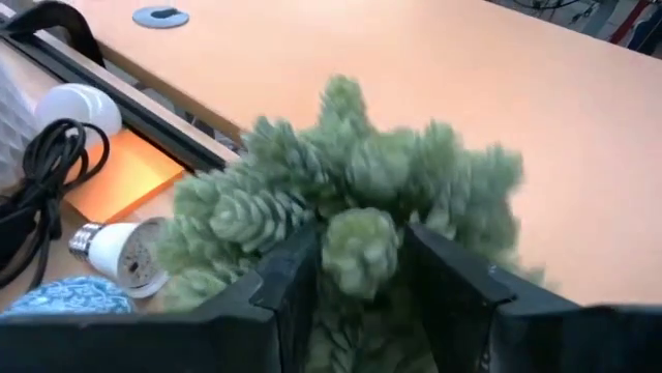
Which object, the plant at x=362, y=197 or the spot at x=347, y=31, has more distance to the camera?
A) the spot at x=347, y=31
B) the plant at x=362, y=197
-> A
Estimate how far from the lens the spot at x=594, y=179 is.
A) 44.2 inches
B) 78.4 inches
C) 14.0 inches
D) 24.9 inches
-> C
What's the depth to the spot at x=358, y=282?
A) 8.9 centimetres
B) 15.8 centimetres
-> A
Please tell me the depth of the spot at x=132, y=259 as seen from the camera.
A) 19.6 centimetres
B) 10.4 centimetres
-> A
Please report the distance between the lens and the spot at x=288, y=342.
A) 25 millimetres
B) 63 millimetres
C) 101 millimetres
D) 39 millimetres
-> B
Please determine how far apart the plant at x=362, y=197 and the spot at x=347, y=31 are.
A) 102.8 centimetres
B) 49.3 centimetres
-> B
